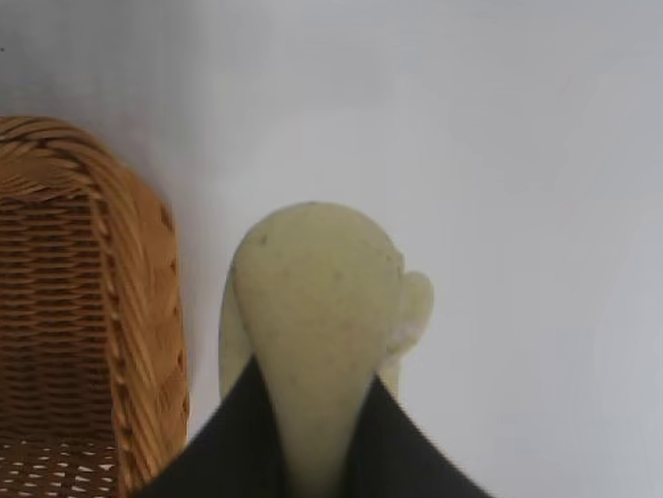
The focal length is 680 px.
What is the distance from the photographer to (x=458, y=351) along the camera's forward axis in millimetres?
304

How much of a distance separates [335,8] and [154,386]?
0.175 m

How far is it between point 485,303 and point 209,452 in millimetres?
232

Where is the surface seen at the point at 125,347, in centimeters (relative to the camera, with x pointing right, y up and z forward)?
(-7.2, -3.4, 23.8)

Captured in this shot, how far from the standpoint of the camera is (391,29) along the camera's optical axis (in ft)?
0.954

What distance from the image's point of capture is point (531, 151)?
0.287 m

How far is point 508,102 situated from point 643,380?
12.8 cm

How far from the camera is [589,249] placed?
0.288 metres

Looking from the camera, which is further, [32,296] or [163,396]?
[32,296]

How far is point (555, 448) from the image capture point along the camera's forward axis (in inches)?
11.93

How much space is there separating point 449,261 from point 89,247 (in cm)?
17.0

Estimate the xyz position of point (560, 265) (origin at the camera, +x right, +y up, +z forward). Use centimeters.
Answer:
(9.6, -0.7, 29.1)

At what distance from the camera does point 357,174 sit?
0.301 m

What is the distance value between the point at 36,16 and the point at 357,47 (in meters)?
0.159

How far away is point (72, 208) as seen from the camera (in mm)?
325

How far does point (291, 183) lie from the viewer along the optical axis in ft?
1.007

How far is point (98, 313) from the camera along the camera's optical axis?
0.328 metres

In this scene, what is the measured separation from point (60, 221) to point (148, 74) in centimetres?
8.4

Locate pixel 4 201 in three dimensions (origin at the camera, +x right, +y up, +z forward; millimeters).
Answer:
(-162, 23, 333)
